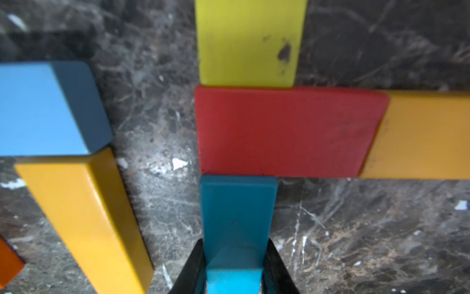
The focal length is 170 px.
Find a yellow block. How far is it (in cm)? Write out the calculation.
Pixel: (249, 43)
Edges: (197, 44), (300, 44)
Span in pixels = 300 - 197 = 103 px
Real span ≈ 2.9 cm
Depth = focal length * real span / span in pixels = 170 * 2.9 / 103 = 4.8 cm
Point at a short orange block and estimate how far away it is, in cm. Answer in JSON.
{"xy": [422, 135], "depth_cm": 5.7}
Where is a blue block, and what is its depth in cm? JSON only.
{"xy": [238, 203], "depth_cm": 6.6}
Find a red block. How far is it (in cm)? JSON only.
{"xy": [287, 132], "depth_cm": 5.7}
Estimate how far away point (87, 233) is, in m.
0.078
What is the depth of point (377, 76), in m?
0.062
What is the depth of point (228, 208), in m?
0.067
